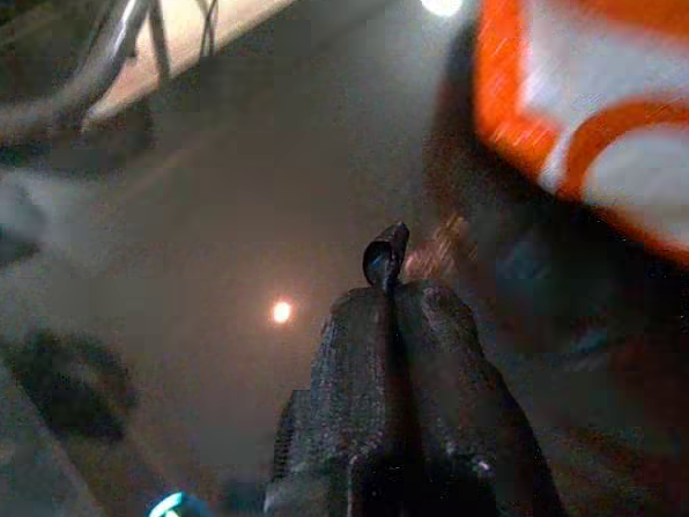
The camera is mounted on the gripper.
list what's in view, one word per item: gripper, tube, floor, light
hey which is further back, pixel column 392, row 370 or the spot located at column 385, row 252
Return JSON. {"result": "spot located at column 385, row 252"}
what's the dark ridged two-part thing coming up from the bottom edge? the gripper's jaws
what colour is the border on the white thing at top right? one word Orange
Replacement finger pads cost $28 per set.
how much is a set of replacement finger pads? A set costs $28.
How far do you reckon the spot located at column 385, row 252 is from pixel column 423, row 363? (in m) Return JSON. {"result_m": 0.035}
